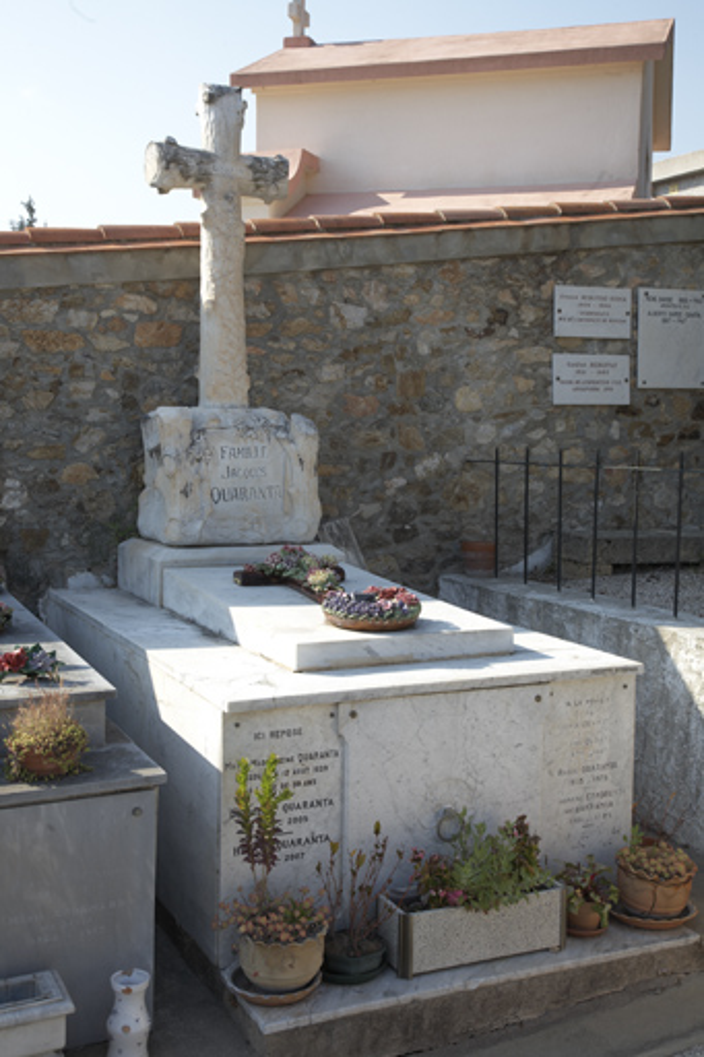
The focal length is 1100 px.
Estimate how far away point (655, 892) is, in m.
4.582
